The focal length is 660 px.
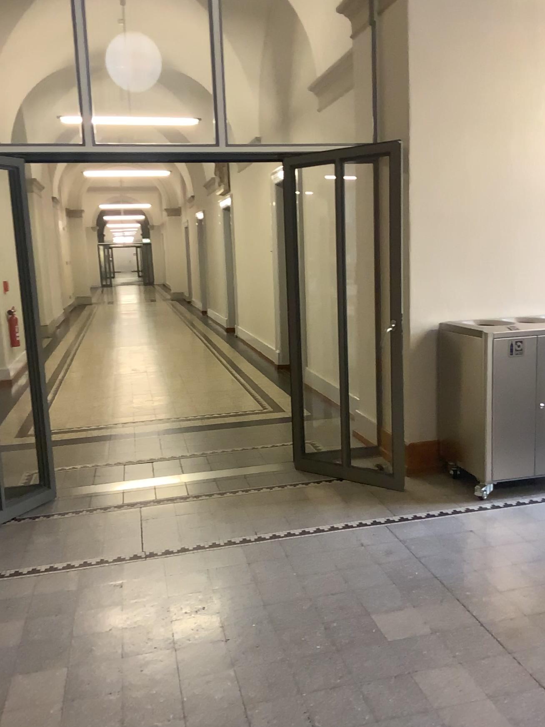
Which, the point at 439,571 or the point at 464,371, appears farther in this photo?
the point at 464,371

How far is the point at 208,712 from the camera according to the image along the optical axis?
2225 mm

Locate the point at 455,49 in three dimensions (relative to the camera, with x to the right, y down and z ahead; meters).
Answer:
(1.13, -1.94, 4.05)

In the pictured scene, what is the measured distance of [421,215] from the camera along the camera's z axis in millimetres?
4184

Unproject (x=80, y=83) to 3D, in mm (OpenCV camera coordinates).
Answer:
(-1185, -1723, 4064)

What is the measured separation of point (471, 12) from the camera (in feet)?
13.2

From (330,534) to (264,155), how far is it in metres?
2.38

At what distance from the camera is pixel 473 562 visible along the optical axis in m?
3.16

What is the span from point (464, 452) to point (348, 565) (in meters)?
1.30

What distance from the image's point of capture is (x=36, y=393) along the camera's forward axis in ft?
13.2

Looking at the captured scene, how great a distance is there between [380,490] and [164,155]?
2475 millimetres

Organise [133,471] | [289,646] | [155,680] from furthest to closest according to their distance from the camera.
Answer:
[133,471] > [289,646] > [155,680]

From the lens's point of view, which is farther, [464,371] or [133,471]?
[133,471]

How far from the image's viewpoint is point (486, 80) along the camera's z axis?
4.13 m

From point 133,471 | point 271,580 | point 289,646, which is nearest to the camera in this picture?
point 289,646

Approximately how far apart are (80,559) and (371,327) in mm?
2552

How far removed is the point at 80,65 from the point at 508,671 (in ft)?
12.8

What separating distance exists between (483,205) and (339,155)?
3.29 feet

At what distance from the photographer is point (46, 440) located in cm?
415

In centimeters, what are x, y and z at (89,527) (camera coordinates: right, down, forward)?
(-103, 92, 375)

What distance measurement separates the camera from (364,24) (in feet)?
15.0

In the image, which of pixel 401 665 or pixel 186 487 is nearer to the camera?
pixel 401 665

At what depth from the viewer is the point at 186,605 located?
289 centimetres
